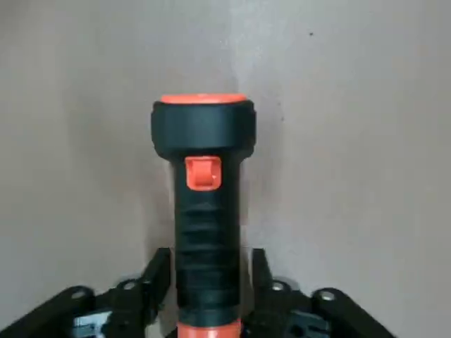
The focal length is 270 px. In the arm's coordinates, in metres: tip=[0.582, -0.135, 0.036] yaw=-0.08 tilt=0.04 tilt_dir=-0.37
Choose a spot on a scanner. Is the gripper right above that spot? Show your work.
Scanner: at (206, 232)
Where the gripper would land: (212, 261)
Gap right in the image ≈ 0.000 m
Gap up in the image ≈ 0.029 m
Image right, in the arm's axes = (cos(yaw), sin(yaw)) = (cos(-0.08), sin(-0.08)) = (0.997, -0.080)
Image up, in the arm's axes = (-sin(yaw), cos(yaw)) = (0.080, 0.997)
Move = gap right × image right + gap up × image up = 0.000 × (0.997, -0.080) + 0.029 × (0.080, 0.997) = (0.002, 0.029) m
New position = tip + move = (0.582, -0.135) + (0.002, 0.029) = (0.584, -0.106) m
Length of the move = √(0.002² + 0.029²) = 0.029 m
Lined up (within 0.02 m)? 0.029 ≥ 0.02, so no
